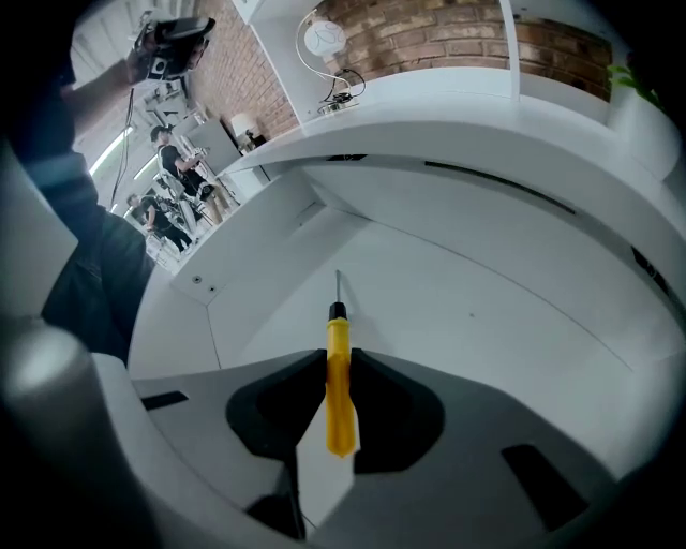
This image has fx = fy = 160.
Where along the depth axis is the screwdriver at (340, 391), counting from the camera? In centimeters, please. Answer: Depth: 9.6 cm.
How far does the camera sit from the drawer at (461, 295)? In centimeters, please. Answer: It's about 12.8 cm away.
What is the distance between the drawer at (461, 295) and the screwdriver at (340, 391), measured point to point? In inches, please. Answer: Somewhere around 5.1 in.
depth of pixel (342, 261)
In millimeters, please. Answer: About 201 mm.
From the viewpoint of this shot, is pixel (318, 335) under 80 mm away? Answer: nope
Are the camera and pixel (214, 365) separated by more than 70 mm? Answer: yep
